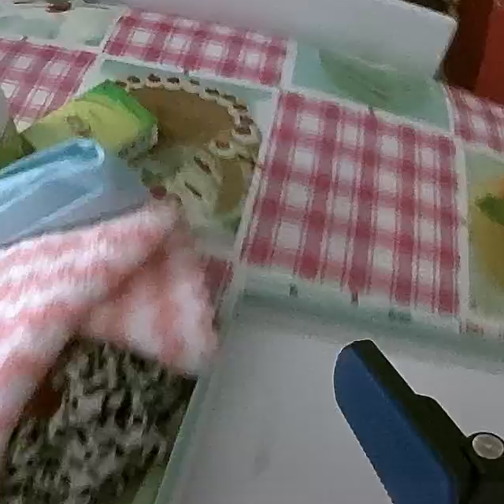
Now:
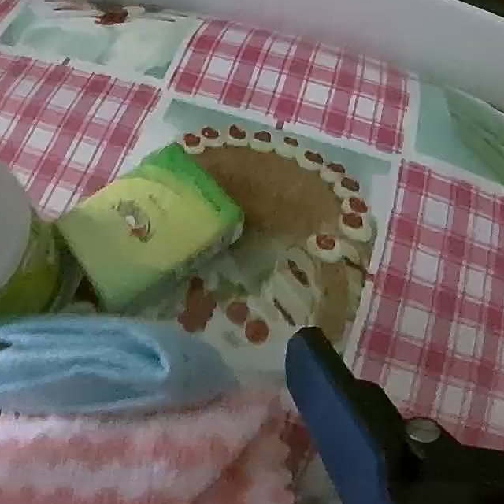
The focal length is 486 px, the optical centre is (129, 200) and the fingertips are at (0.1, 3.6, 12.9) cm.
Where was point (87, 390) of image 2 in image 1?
[49, 199]
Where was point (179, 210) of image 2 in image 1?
[110, 118]
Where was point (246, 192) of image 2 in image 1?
[160, 115]
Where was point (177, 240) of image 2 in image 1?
[110, 136]
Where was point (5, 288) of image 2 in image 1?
out of view
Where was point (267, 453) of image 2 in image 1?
[184, 258]
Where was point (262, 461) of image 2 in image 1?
[180, 263]
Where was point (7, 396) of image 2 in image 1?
out of view
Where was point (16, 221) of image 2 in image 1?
out of view
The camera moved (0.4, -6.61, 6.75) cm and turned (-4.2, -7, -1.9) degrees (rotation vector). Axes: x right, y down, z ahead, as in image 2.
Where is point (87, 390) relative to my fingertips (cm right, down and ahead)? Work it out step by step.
In image 1: (49, 199)
Lens distortion: noticeable, but triangulation still works here
With the camera's turn undone = (49, 199) rotated by (4.2, 7, 1.9) degrees = (110, 162)
Disparity in y = 162 - 390 = -228 px
Pixels from centre = 162 - 200 = -38 px
Depth = (focal length * move down - pixels from centre * move ahead) / disparity = (486 * (-6.61) - (-38) * 6.75) / (-228) = (-3212.46 - (-256.5)) / (-228) = -2955.96 / (-228) = 13.0 cm
Right of the camera: about -1.2 cm
Down from the camera: about 5.4 cm
Offset = (right, down, depth) - fingertips = (-1.2, 5.4, 13.0) - (0.1, 3.6, 12.9) = (-1.3, 1.8, 0.1) cm
If I closed now, would that point be between the fingertips? maybe
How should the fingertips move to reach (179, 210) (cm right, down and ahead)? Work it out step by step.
In image 1: (110, 118)
Lens distortion: small
With the camera's turn undone = (110, 118) rotated by (4.2, 7, 1.9) degrees = (173, 81)
Disparity in y = 81 - 210 = -129 px
Pixels from centre = 81 - 200 = -119 px
Depth = (focal length * move down - pixels from centre * move ahead) / disparity = (486 * (-6.61) - (-119) * 6.75) / (-129) = (-3212.46 - (-803.25)) / (-129) = -2409.21 / (-129) = 18.7 cm
Right of the camera = (x - centre x) * depth / focal length = (179 - 129) * 18.7 / 486 = 1.9 cm
Down from the camera = (y - centre y) * depth / focal length = (210 - 200) * 18.7 / 486 = 0.4 cm
Offset = (right, down, depth) - fingertips = (1.9, 0.4, 18.7) - (0.1, 3.6, 12.9) = (1.8, -3.2, 5.8) cm
If I closed now, would that point be between the fingertips? no
